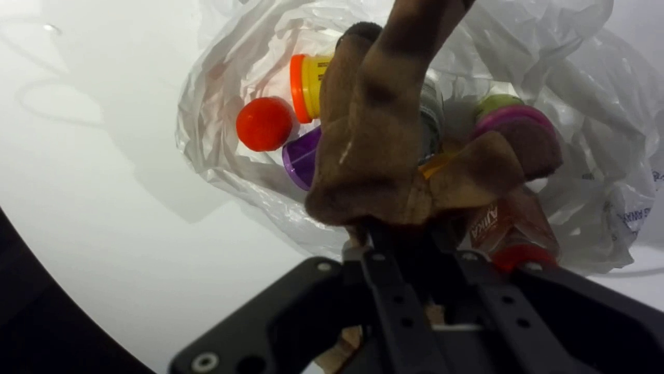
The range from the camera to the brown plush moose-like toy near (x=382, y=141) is 13.7cm.
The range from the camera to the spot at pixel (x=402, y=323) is 8.8cm.
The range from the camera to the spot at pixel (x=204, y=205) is 40.6cm.
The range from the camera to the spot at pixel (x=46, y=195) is 45.2cm.
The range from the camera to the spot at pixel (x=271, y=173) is 34.2cm.
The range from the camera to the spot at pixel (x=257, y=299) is 10.4cm.
